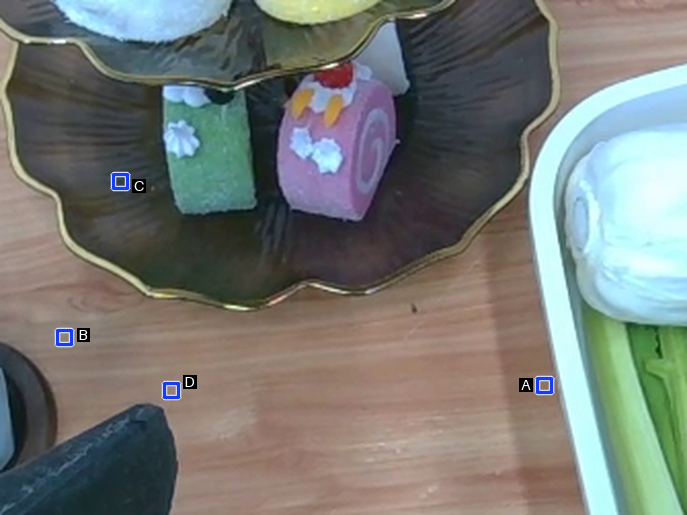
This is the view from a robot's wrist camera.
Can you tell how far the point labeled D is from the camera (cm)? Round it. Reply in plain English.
By my estimate, the point labeled D is 38 cm from the camera.
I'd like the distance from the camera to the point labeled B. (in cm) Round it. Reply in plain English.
The distance from the camera to the point labeled B is 40 cm.
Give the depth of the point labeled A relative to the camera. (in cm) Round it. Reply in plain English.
The camera's distance to the point labeled A comes out to 37 cm.
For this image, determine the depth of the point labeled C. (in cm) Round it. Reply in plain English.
Seen from the camera, the point labeled C lies at a depth of 41 cm.
